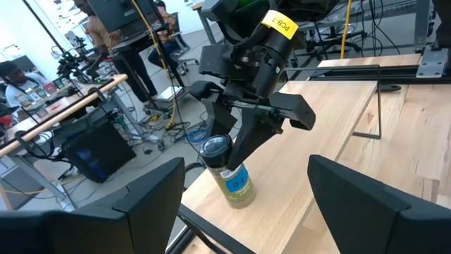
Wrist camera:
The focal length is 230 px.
I want to know the distance between the gripper fingertips and the dark-capped spice jar at pixel (229, 173). I need it in mm. -> 190 mm
